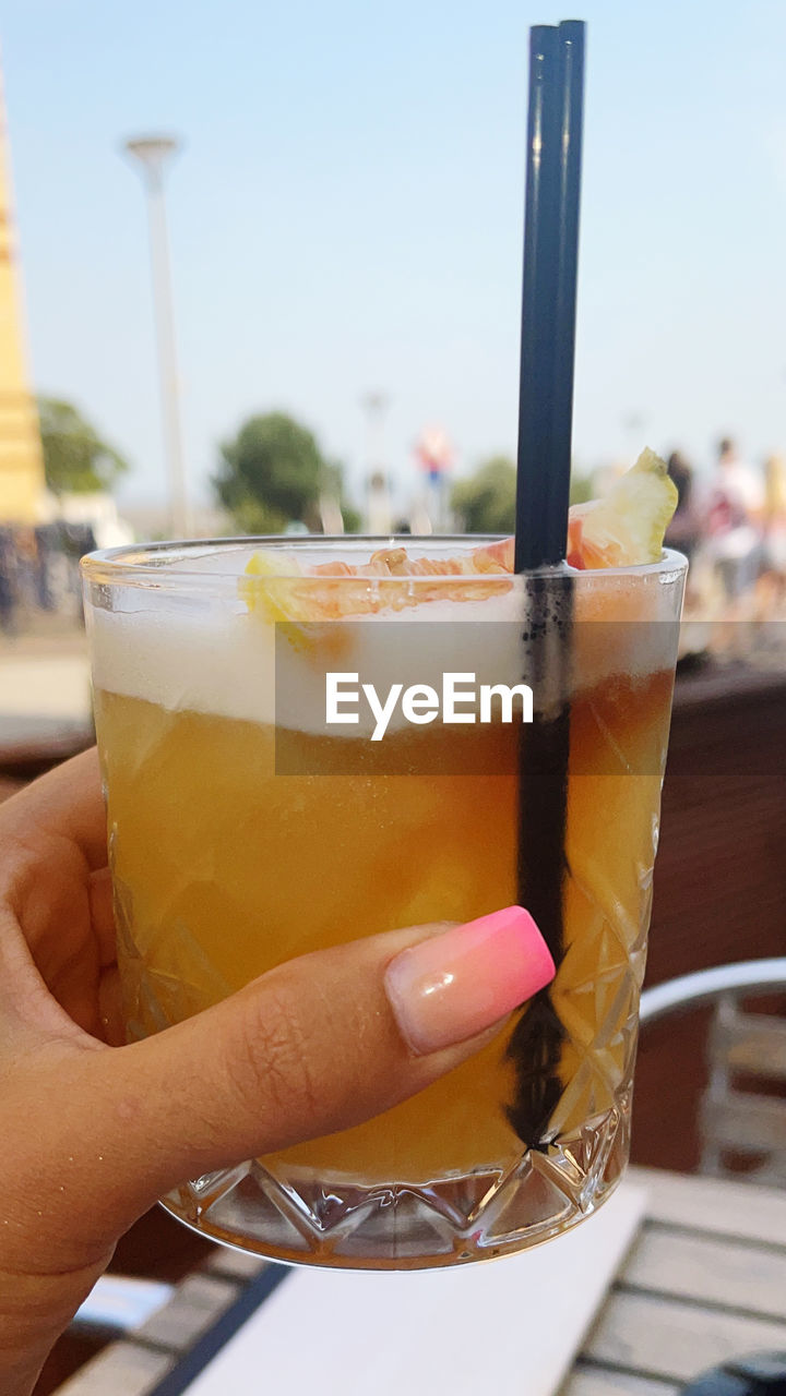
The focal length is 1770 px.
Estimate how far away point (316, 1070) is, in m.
0.236
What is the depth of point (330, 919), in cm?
24.6
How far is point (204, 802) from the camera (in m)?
0.253
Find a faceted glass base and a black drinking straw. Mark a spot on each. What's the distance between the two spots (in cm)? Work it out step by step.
Faceted glass base: pixel (411, 1207), depth ≈ 25.6 cm
Black drinking straw: pixel (550, 531), depth ≈ 24.5 cm
Difference across the image ≈ 9.9 cm
Depth difference = 25.6 - 24.5 = 1.1 cm
Total distance = sqrt(difference across the image^2 + depth difference^2) = sqrt(9.9^2 + 1.1^2) = 10.0 cm
